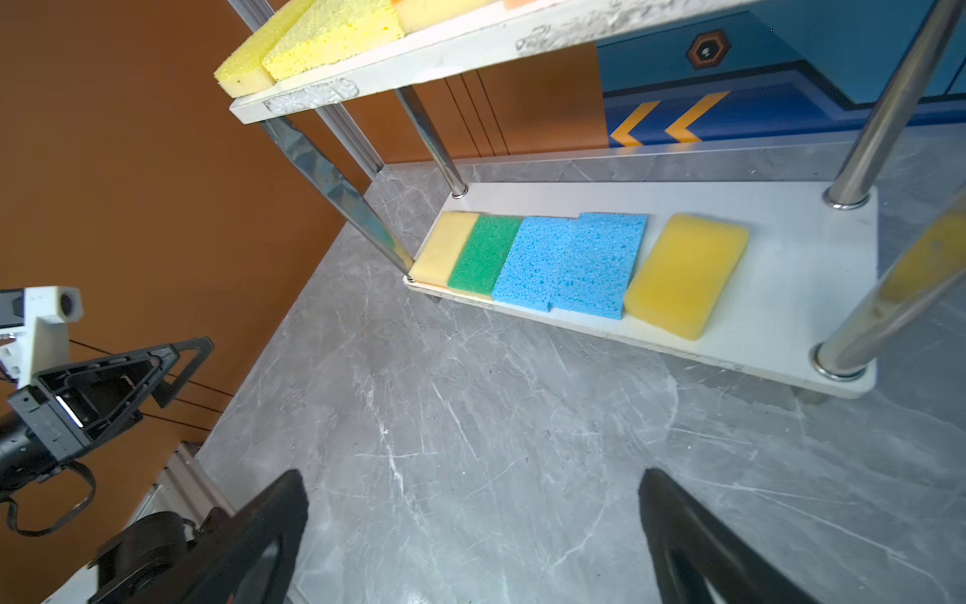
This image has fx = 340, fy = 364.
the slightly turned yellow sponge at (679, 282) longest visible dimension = 0.113 m
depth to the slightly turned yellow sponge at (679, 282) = 0.315 m
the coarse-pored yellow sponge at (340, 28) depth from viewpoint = 0.206 m
